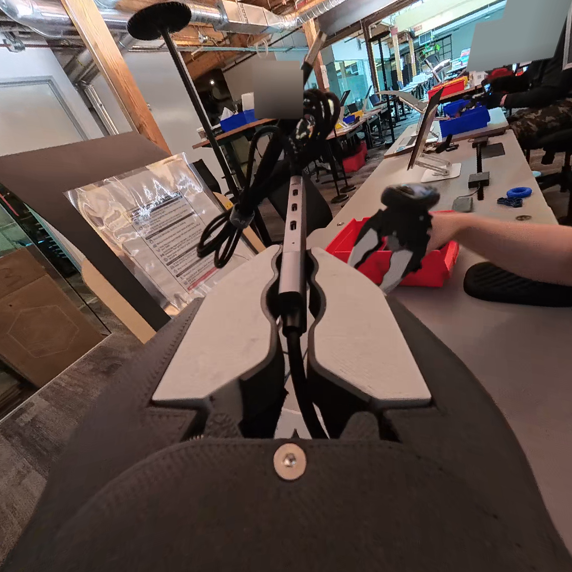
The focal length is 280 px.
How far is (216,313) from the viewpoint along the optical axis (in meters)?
0.09

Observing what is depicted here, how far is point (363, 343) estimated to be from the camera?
0.08m

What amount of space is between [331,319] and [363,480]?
43mm

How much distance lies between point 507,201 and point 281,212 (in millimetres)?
832

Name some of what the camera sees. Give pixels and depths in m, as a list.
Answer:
- red plastic bin (430, 270): 0.589 m
- slim grey metal usb hub (293, 252): 0.114 m
- grey tabletop (505, 385): 0.399 m

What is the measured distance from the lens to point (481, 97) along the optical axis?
2039 millimetres

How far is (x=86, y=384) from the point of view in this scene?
6.974 feet

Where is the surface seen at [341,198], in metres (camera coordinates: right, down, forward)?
(0.760, -1.197, 3.663)

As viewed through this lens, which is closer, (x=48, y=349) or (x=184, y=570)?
(x=184, y=570)

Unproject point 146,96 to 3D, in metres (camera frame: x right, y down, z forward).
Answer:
(-2.360, -3.222, 4.614)

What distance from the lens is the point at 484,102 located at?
2.04 metres

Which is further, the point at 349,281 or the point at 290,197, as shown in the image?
the point at 290,197

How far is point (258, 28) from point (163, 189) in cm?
583.4

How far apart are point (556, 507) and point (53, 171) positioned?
0.81m

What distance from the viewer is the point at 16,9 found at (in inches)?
83.69

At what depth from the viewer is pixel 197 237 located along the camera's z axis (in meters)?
0.57

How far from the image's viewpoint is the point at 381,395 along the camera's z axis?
0.07 m
